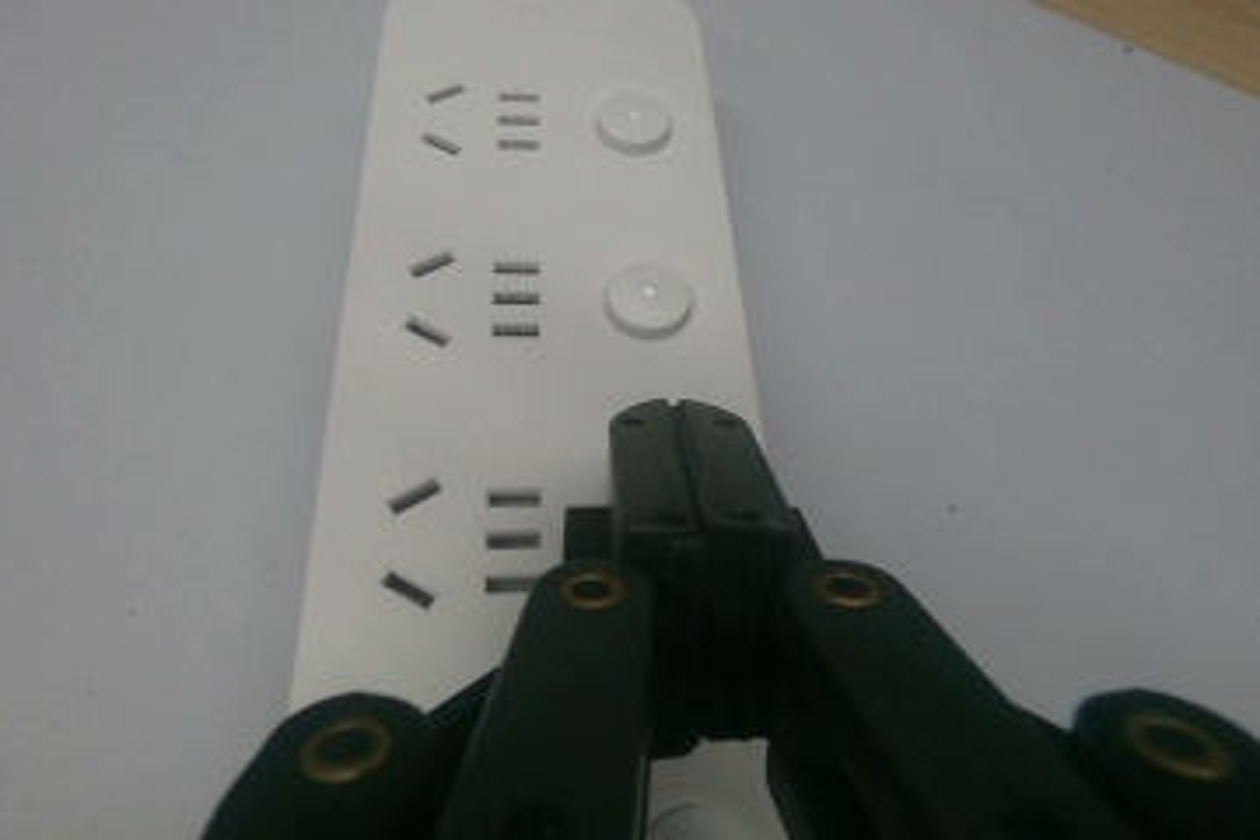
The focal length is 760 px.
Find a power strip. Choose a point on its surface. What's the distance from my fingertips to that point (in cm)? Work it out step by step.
Where the fingertips would meet: at (647, 463), depth ~ 11.2 cm
Power strip: at (544, 306), depth ~ 12.7 cm
Ahead = object depth - fingertip depth = 12.7 - 11.2 = 1.5 cm
Right of the fingertips ~ -1.6 cm
Down from the fingertips ~ -2.5 cm
Distance = sqrt(ahead**2 + right**2 + down**2) = sqrt(1.5**2 + (-1.6)**2 + (-2.5)**2) = 3.3 cm
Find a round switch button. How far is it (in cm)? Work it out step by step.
Position in the image: (631, 113)
Edge pixels: (596, 124), (670, 124)
Span in pixels = 670 - 596 = 74 px
True span ~ 1.4 cm
Depth = focal length * true span / span in pixels = 760 * 1.4 / 74 = 14.4 cm
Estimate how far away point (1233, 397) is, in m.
0.170
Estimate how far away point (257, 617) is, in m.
0.131
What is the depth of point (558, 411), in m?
0.118
